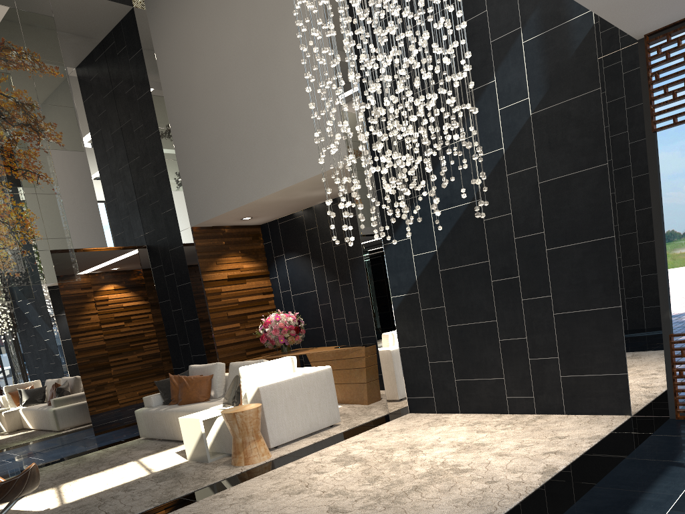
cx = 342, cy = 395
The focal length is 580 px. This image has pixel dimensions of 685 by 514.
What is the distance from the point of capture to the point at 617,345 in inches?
187

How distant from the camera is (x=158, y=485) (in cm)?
519

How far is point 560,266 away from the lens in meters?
4.93

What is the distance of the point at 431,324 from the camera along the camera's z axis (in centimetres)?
597

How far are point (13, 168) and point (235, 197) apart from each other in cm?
273

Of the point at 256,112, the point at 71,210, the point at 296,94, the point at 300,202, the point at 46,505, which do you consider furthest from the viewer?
the point at 71,210

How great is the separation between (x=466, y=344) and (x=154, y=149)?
5906 millimetres

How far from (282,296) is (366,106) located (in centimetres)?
510

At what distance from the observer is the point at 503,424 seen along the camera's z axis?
5.23 m

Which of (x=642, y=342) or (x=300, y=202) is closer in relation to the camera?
(x=642, y=342)

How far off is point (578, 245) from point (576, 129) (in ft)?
2.96

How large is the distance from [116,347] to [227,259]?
4426 mm

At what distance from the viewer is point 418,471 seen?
14.1 ft

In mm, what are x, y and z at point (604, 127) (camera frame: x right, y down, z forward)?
(2026, -2073, 4461)

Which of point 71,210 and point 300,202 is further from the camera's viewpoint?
point 71,210

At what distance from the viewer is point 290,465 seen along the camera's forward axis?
509cm

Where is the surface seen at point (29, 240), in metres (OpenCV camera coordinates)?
(-3.97, -1.96, 7.31)

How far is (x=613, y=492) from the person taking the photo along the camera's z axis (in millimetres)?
3305

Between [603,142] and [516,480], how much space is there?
9.09ft

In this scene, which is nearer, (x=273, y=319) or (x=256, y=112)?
(x=256, y=112)

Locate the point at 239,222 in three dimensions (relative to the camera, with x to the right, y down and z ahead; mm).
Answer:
(-1567, -2640, 8800)

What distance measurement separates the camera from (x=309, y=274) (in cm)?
885

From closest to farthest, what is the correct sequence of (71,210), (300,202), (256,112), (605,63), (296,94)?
(605,63) < (296,94) < (256,112) < (300,202) < (71,210)
